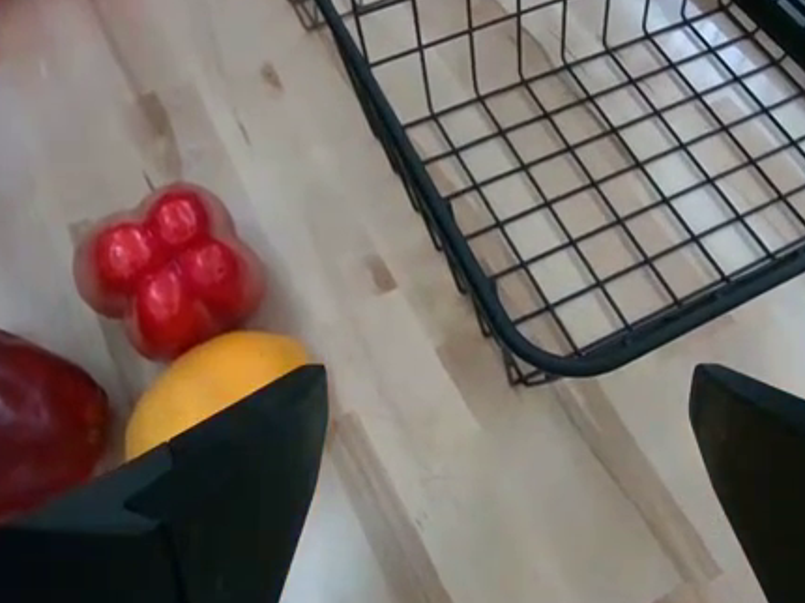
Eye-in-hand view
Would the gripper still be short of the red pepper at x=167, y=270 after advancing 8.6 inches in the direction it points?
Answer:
no
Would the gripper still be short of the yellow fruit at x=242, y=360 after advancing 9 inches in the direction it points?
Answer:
no
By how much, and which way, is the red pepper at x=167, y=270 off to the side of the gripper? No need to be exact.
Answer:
12 centimetres to the left
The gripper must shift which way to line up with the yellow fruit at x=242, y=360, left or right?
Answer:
left
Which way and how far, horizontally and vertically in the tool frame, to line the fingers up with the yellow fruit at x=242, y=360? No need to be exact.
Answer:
9 centimetres to the left, then 5 centimetres down
